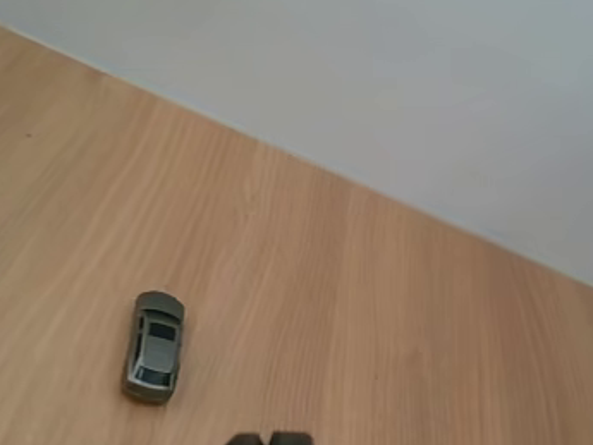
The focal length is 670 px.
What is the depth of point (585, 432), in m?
0.476
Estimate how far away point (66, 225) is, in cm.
39.0
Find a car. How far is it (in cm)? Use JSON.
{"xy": [153, 363], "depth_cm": 33.0}
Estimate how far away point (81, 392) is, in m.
0.325
